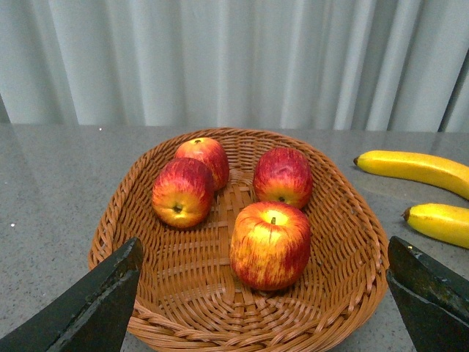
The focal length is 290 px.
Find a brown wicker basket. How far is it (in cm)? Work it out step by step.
Position in the image: (193, 306)
Endpoints: (92, 240), (386, 238)
Size in the image = √((386 − 92)² + (240 − 238)²) = 294 px
Physical size ≈ 23.3 cm
Depth = focal length × physical size / size in the image = 290 × 23.3 / 294 = 23.0 cm
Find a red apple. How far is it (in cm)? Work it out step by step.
Position in the image: (282, 179)
Endpoints: (255, 170), (312, 181)
Size in the image = √((312 − 255)² + (181 − 170)²) = 58 px
Physical size ≈ 6.4 cm
Depth = focal length × physical size / size in the image = 290 × 6.4 / 58 = 32.0 cm
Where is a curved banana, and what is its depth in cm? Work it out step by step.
Position in the image: (443, 223)
Endpoints: (434, 237), (440, 204)
Size in the image = √((440 − 434)² + (237 − 204)²) = 34 px
Physical size ≈ 3.9 cm
Depth = focal length × physical size / size in the image = 290 × 3.9 / 34 = 33.3 cm
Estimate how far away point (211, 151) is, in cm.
35.4
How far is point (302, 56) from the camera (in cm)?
57.9
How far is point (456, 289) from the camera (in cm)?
7.2
